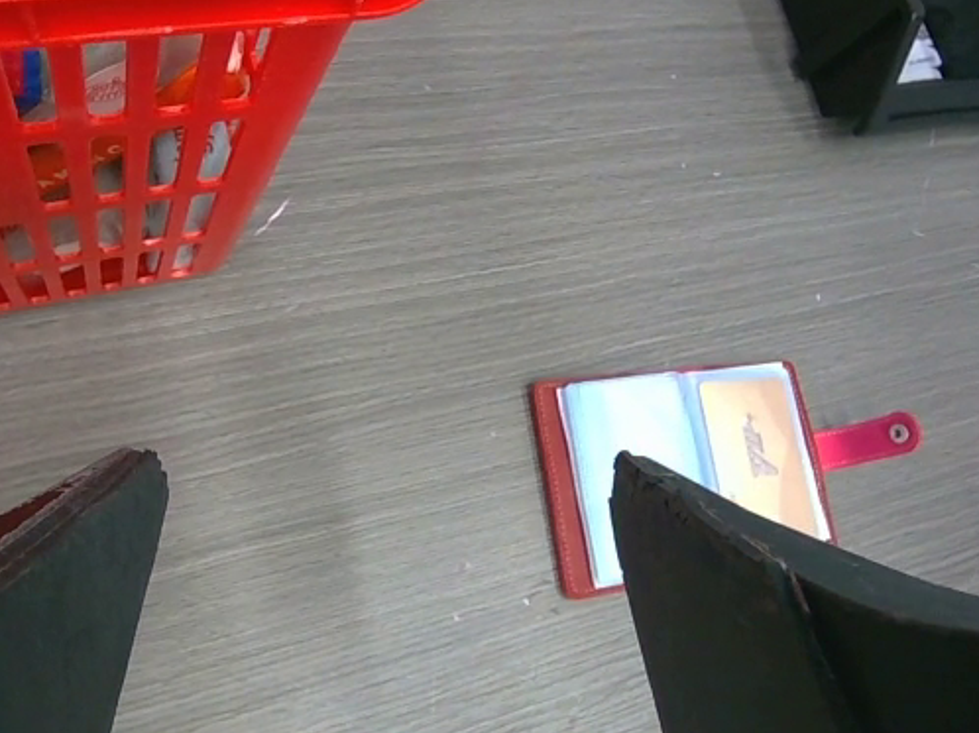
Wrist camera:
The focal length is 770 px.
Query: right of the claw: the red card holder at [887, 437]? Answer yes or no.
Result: yes
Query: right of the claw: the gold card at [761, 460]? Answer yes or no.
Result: yes
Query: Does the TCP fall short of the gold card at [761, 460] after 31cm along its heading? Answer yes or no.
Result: no
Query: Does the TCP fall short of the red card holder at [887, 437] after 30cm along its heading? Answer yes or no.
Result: no
